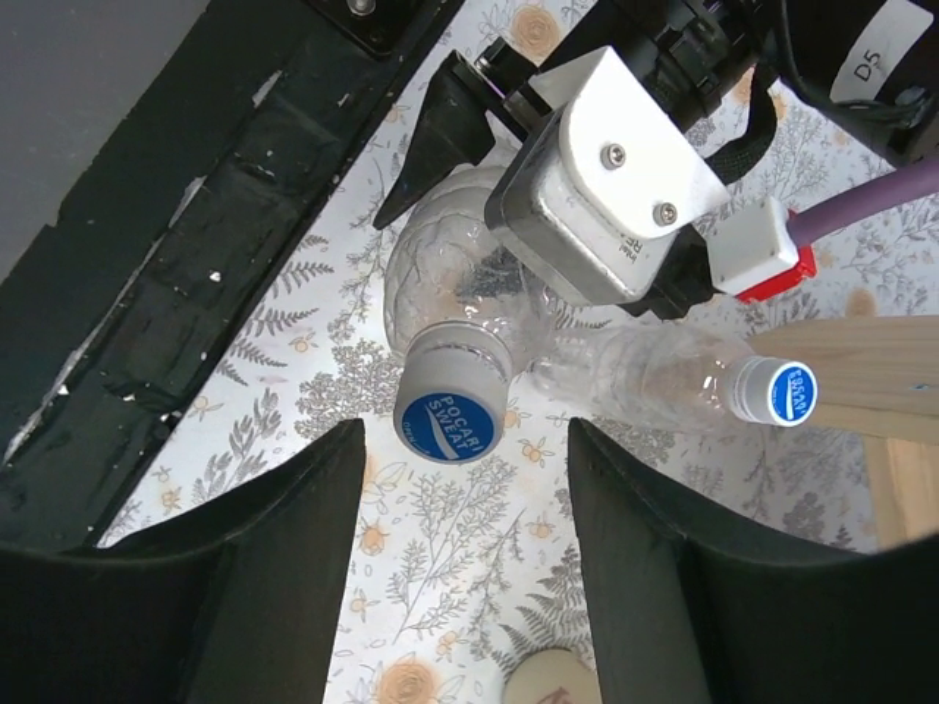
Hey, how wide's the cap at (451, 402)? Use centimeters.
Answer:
2.9 centimeters
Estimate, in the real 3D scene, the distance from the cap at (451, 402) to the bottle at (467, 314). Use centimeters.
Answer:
3.0 centimeters
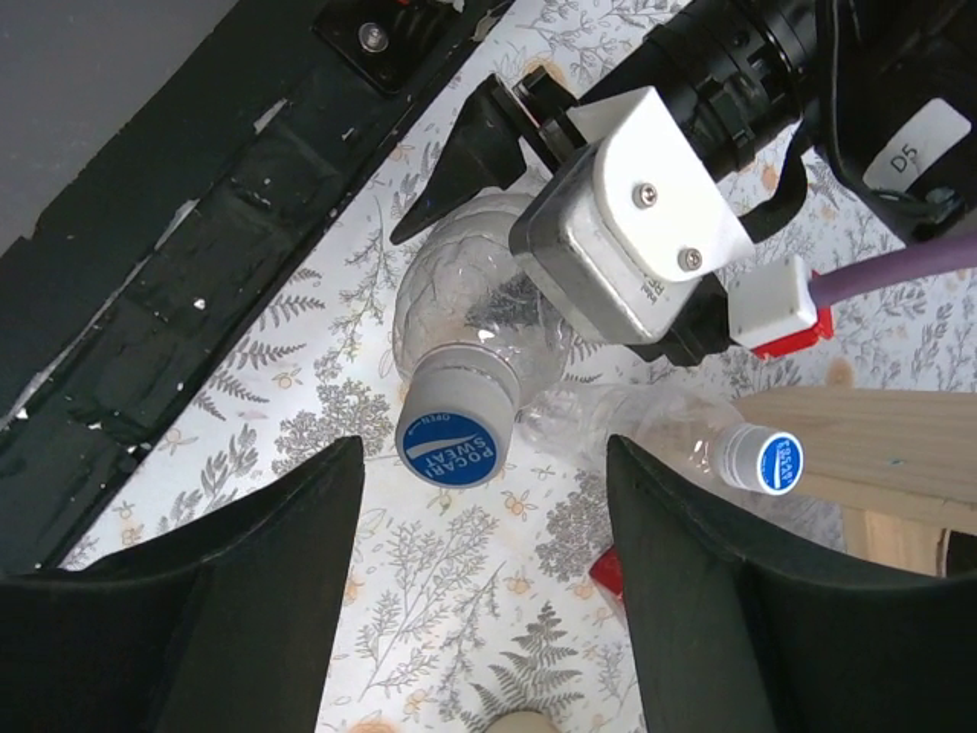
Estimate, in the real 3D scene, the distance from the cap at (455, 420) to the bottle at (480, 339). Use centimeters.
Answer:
3.1 centimeters
